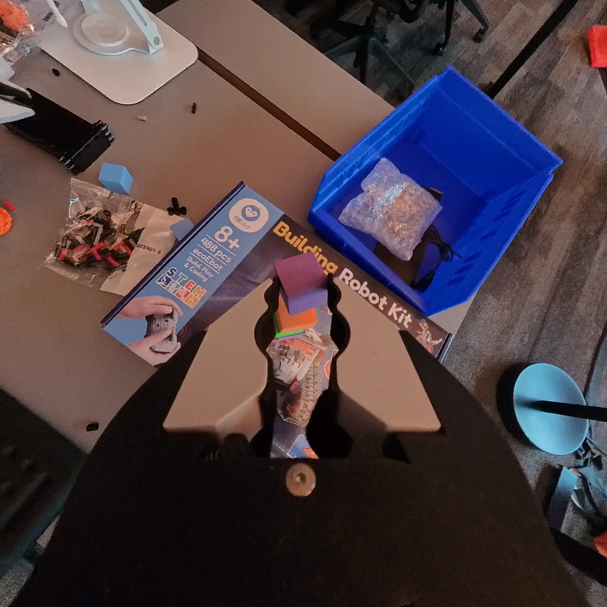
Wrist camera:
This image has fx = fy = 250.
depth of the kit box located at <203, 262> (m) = 0.281
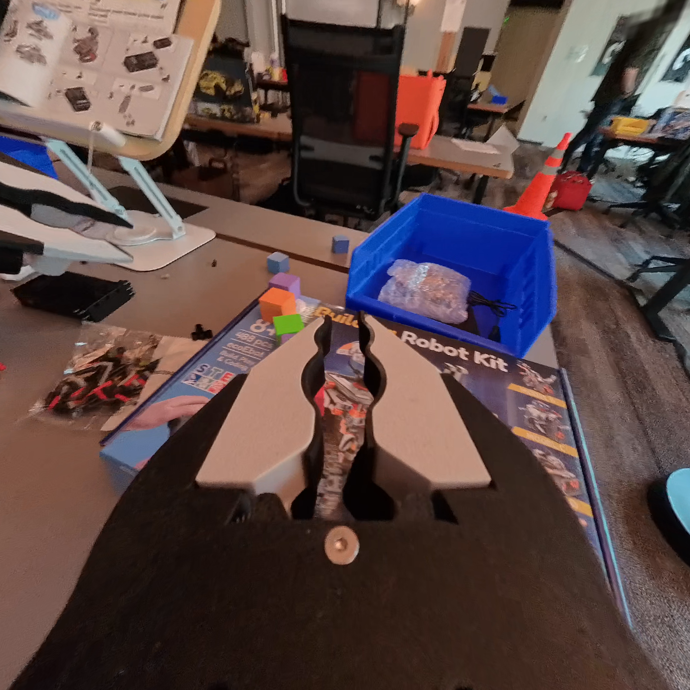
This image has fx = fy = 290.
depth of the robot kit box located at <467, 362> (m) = 0.276
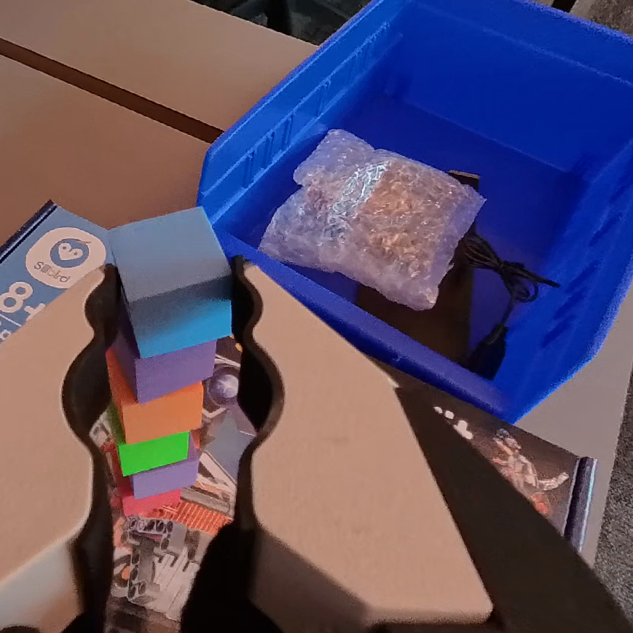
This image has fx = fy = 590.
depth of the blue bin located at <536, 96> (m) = 0.509
